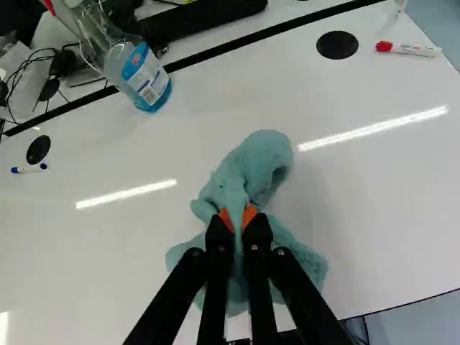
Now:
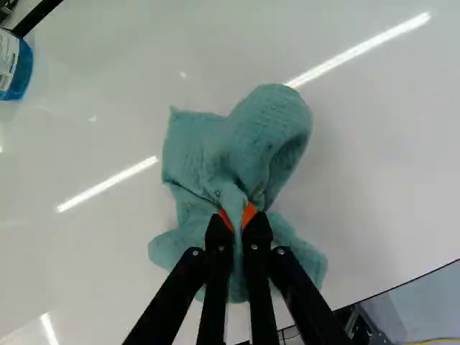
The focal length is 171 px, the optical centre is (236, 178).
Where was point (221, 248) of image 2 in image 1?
on the gripper
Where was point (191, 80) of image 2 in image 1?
[285, 130]
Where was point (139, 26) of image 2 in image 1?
[255, 92]
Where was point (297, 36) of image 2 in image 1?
[359, 119]
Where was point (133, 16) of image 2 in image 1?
[252, 85]
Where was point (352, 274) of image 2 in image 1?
[389, 283]
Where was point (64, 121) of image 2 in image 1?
[187, 134]
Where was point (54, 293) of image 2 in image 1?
[134, 257]
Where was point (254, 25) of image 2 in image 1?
[331, 107]
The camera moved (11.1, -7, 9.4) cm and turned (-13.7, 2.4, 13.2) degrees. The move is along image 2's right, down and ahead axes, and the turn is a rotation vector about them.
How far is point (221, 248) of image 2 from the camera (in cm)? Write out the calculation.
Same point in image 1: it moves with the camera, so can't triangulate
Depth ~ 11.3 cm
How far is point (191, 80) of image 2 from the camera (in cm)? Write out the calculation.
Same point in image 1: (285, 130)
Lens distortion: small
Without the rotation = (285, 130) rotated by (13.7, -2.4, -13.2) degrees = (264, 72)
Disparity in x = 264 - 191 = 73 px
Pixels from centre = 264 - 236 = 28 px
Depth = (focal length * move right - pixels from centre * move ahead) / disparity = (171 * 11.1 - 28 * 9.4) / 73 = (1898.1 - 263.2) / 73 = 1634.9 / 73 = 22.4 cm
